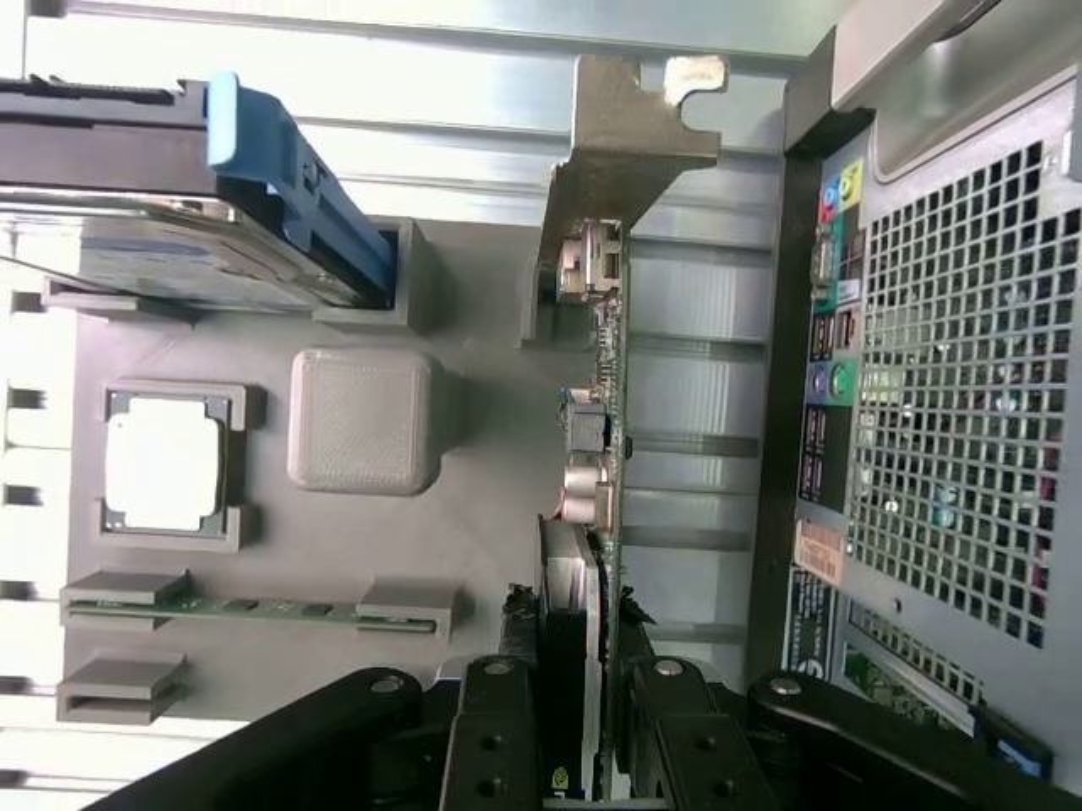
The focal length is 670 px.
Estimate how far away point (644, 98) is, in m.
0.10
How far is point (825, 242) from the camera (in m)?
0.25
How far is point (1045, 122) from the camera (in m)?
0.14
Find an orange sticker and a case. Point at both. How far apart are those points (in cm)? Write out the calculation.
Orange sticker: pixel (819, 551), depth ≈ 24.2 cm
Case: pixel (947, 338), depth ≈ 17.7 cm
Difference in the image plane ≈ 7.1 cm
Depth difference = 24.2 - 17.7 = 6.5 cm
Total distance = √(difference in the image plane² + depth difference²) = √(7.1² + 6.5²) = 9.6 cm
